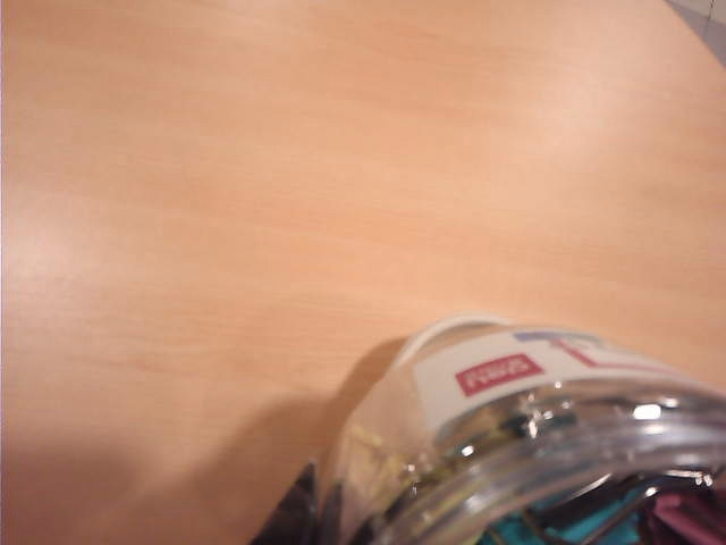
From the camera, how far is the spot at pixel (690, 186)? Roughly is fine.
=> 31 cm.
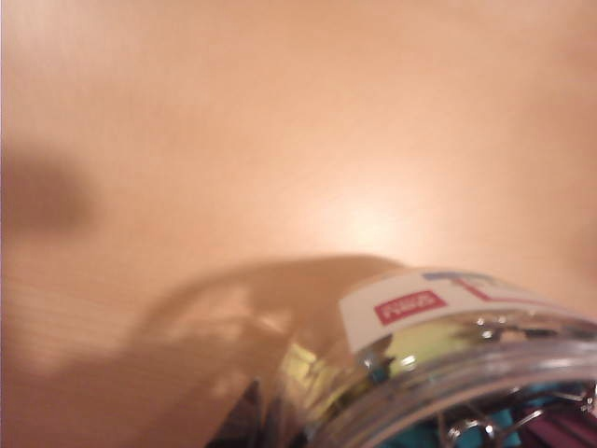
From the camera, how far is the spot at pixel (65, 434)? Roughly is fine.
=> 13 cm.
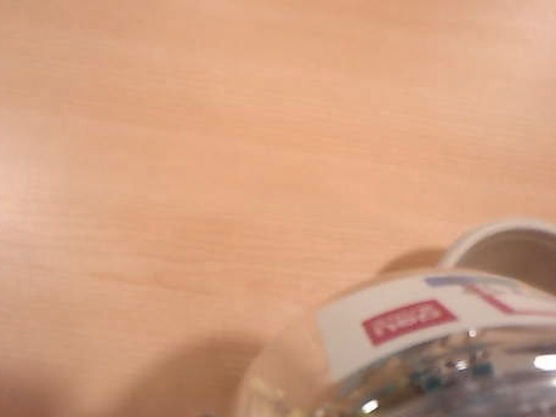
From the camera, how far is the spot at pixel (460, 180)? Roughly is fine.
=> 29 cm.
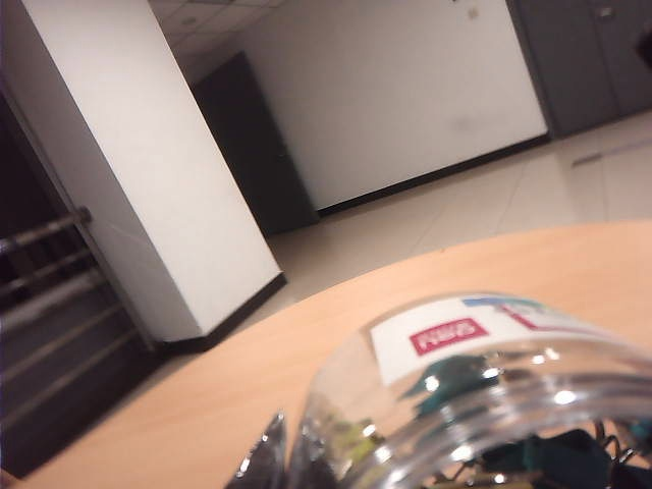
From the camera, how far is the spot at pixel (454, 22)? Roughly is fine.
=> 428 cm.
